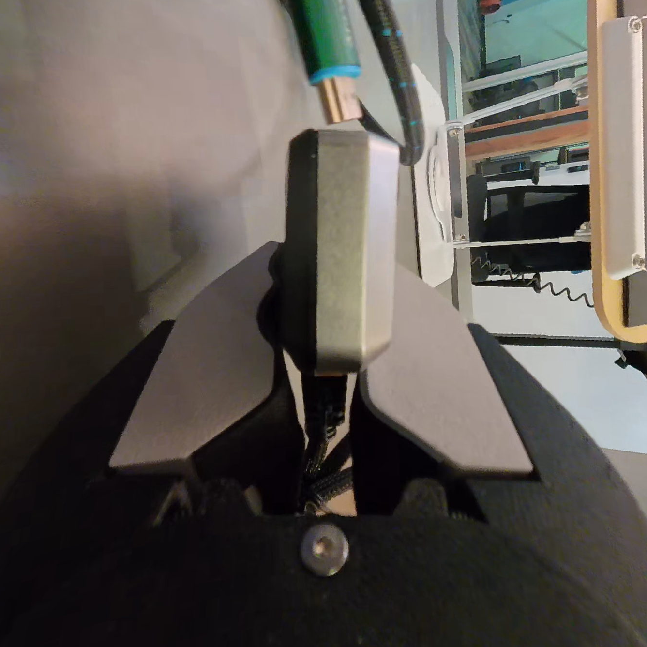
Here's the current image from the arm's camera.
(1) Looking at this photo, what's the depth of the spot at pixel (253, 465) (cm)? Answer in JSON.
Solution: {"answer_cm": 7.3}
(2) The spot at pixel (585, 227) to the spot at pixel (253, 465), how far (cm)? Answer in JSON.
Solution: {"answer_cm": 39.5}
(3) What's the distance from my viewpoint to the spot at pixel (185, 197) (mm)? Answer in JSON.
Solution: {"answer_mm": 129}
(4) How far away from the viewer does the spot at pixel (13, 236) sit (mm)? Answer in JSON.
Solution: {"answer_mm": 87}
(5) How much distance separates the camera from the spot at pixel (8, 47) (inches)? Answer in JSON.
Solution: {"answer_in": 3.3}
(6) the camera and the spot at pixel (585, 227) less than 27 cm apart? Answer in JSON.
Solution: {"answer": false}
